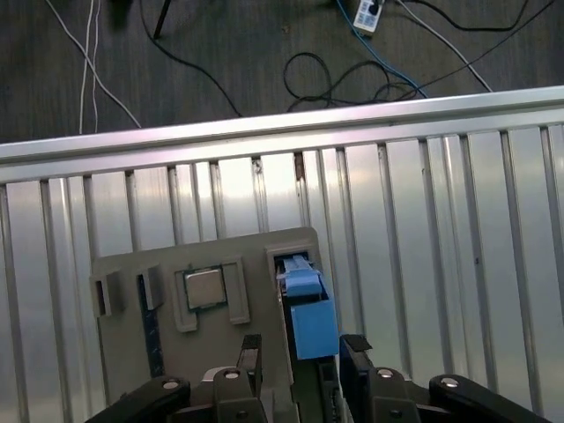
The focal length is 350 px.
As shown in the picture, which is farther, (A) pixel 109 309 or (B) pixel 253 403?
(A) pixel 109 309

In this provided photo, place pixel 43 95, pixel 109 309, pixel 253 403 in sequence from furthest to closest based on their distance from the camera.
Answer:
pixel 43 95 > pixel 109 309 > pixel 253 403

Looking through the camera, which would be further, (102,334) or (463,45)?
(463,45)

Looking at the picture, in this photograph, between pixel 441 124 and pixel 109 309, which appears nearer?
pixel 109 309

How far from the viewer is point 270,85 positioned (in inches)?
46.61

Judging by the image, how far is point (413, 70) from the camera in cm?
119.7

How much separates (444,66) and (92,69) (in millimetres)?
1209

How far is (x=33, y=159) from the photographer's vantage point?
32.8 centimetres

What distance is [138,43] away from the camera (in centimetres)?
117.9

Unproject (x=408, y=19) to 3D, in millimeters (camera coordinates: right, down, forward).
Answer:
(445, -676, 1197)

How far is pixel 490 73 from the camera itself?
1206mm

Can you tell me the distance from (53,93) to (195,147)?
1.14 meters

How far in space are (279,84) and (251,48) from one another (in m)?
0.16

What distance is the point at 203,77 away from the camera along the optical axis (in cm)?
118.0

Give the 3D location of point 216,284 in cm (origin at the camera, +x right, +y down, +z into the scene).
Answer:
(-5.6, 6.1, 31.0)

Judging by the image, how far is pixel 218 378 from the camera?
0.11 metres

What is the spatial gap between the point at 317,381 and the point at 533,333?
277mm

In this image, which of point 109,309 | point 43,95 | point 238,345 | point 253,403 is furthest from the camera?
point 43,95

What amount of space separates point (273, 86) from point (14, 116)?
88.3 centimetres

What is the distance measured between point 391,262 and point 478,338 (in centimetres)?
11.0

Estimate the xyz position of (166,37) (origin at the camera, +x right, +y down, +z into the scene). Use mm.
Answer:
(-387, -605, 1180)

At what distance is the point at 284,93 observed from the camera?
3.887 feet

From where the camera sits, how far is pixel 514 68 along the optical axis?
120.8 centimetres
